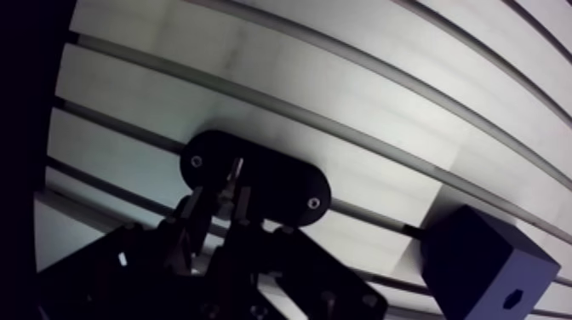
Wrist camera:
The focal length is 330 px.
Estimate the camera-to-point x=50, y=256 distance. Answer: 0.227 meters
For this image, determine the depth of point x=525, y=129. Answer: 0.213 meters
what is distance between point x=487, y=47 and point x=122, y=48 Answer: 0.262 meters
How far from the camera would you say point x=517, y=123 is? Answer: 0.211 meters
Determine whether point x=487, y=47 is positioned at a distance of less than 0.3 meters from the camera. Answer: Yes
